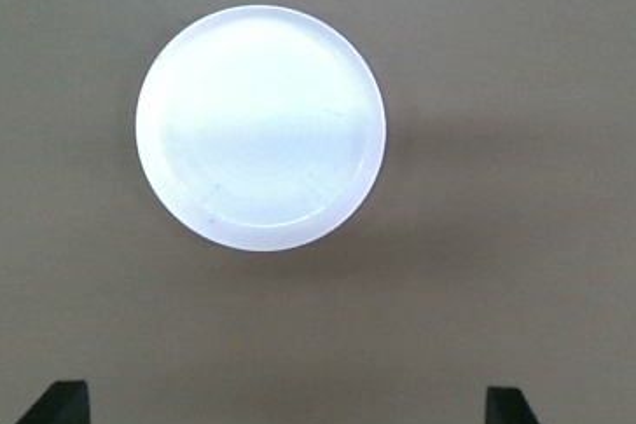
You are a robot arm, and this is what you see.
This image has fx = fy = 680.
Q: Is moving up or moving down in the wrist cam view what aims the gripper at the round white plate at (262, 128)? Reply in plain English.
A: Move the hand up.
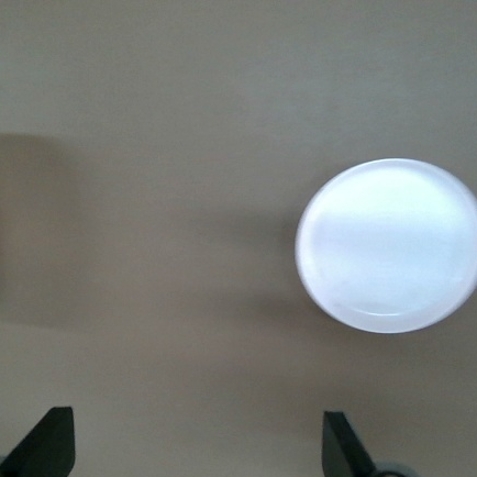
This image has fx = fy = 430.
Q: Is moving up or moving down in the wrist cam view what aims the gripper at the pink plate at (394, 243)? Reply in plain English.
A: Move the hand up.
